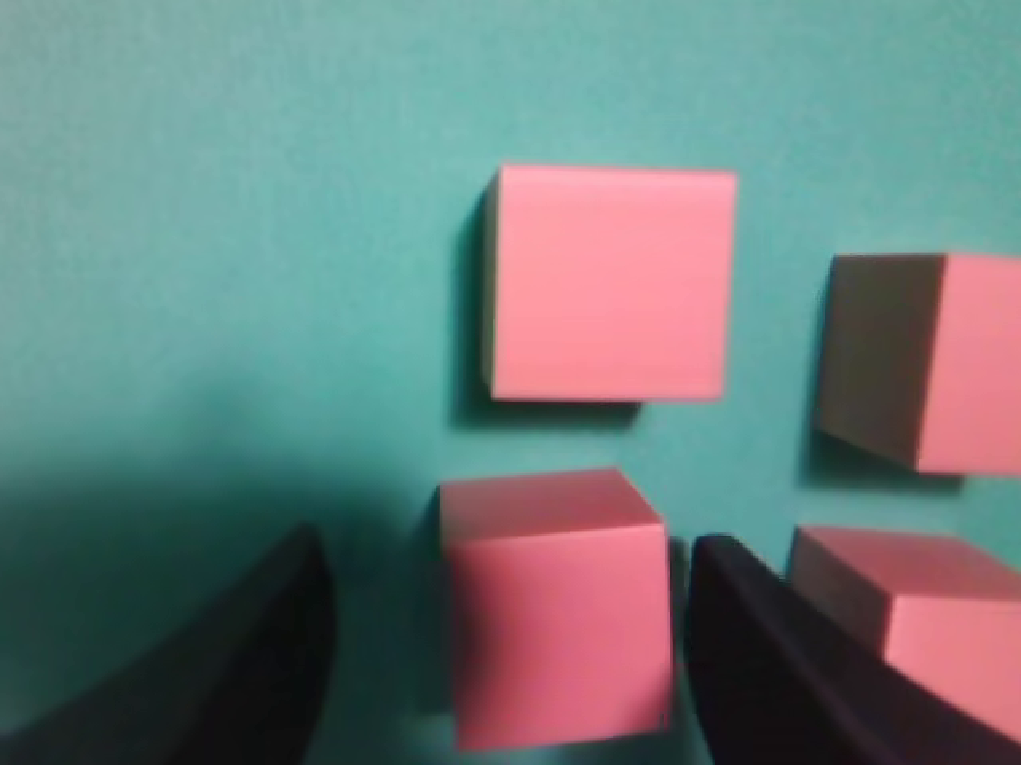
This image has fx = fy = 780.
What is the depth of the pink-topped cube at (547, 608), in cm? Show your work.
Real size ≈ 2.9 cm
Edges: (456, 615), (669, 600)
Apparent size = √((669 - 456)² + (615 - 600)²) = 214 px
Depth = focal length · real size / apparent size = 780 · 2.9 / 214 = 10.6 cm
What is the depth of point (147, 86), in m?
0.121
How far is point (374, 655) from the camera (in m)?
0.135
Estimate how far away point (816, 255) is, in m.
0.133
